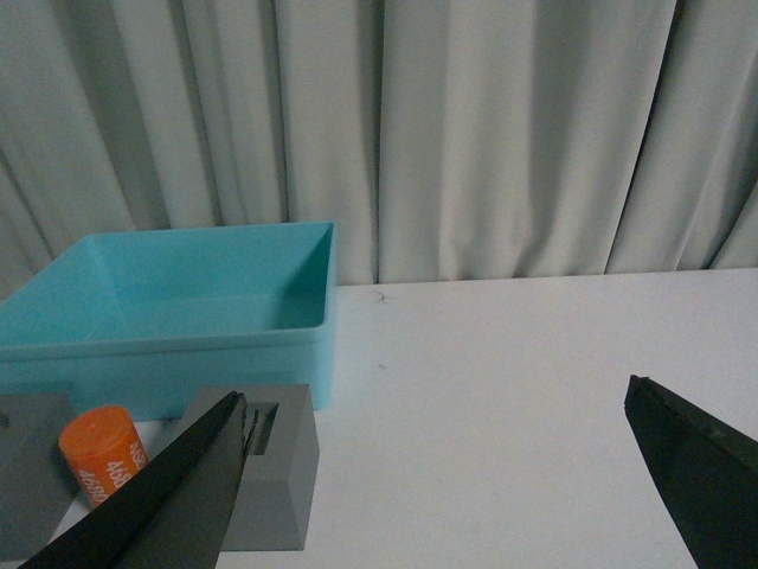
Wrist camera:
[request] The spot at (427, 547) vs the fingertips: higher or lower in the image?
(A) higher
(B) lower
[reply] (B) lower
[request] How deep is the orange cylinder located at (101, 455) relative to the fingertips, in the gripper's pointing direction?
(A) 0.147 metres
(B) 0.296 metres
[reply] (A) 0.147 metres
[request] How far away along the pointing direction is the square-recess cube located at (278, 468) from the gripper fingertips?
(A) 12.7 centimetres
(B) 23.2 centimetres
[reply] (A) 12.7 centimetres
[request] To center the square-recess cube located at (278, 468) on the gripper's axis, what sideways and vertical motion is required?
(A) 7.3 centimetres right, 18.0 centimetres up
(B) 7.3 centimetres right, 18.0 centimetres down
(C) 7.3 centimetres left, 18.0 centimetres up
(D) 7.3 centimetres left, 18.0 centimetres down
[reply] (D) 7.3 centimetres left, 18.0 centimetres down
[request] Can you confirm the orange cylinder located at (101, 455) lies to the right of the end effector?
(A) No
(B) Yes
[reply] (A) No
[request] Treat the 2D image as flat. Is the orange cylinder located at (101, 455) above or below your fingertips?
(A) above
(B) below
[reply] (B) below
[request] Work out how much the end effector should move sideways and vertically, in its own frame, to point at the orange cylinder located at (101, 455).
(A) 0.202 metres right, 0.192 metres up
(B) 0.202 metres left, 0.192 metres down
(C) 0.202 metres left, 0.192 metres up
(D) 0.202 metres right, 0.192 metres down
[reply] (B) 0.202 metres left, 0.192 metres down
